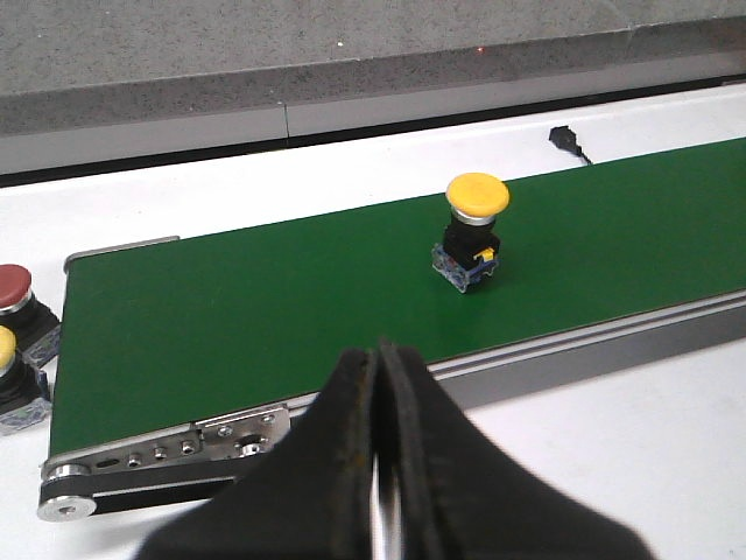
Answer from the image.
To start with the rightmost of the two items in the image, which should the arm pick up, the yellow button @ [480, 195] or the red button @ [14, 277]? Answer: the yellow button
To slide the red button @ [14, 277] away from the yellow button @ [480, 195], which way do I push it, left or right, from the camera's view? Answer: left
